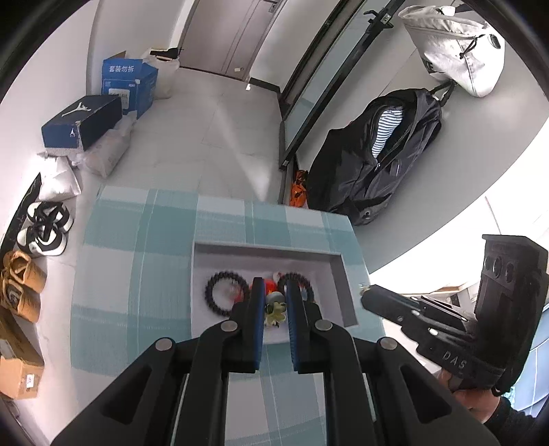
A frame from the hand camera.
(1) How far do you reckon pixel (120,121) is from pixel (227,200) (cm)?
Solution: approx. 88.8 centimetres
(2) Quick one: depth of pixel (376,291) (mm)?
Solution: approx. 156 millimetres
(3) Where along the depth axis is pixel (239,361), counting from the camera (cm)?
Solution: approx. 6.3 centimetres
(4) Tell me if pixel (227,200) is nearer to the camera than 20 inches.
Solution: yes
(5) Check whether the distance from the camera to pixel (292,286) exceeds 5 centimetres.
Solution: yes
